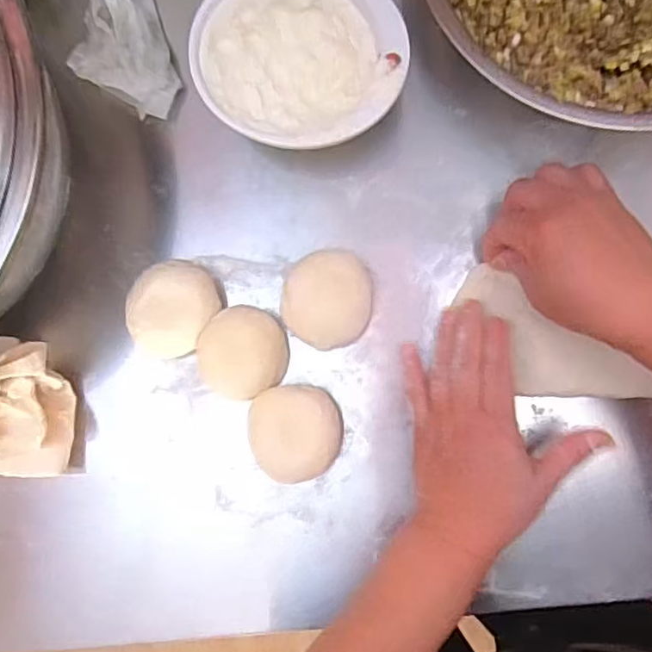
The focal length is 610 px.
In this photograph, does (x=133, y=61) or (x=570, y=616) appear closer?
(x=133, y=61)

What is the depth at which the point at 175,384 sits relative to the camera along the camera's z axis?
1.493ft

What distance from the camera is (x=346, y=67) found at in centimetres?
40.2

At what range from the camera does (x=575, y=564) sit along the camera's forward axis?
42.0cm

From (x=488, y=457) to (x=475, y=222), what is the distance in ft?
0.555

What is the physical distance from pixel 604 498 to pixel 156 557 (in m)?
0.385

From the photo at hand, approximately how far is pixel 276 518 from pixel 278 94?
299 millimetres

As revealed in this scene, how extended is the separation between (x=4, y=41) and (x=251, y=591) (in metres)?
0.501

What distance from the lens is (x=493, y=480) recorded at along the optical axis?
364 millimetres

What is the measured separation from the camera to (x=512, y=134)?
0.435 metres

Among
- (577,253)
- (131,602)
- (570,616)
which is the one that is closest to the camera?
(577,253)

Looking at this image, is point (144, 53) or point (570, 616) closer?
point (144, 53)

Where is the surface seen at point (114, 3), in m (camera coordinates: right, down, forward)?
(-0.151, -0.231, 0.441)

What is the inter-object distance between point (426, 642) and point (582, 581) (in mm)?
146

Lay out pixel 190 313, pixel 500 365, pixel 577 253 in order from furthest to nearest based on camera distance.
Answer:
pixel 190 313
pixel 500 365
pixel 577 253

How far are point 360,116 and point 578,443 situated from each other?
0.799ft

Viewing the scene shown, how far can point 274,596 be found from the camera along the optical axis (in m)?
0.602

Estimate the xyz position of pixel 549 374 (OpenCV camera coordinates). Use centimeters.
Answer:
(15.3, 3.3, 41.1)

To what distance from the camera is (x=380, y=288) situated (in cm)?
44.0

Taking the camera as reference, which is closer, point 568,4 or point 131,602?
point 568,4

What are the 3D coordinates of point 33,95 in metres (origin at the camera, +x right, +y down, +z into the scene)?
(-0.167, -0.132, 0.352)

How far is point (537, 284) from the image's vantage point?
35.6cm

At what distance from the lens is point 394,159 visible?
1.445ft
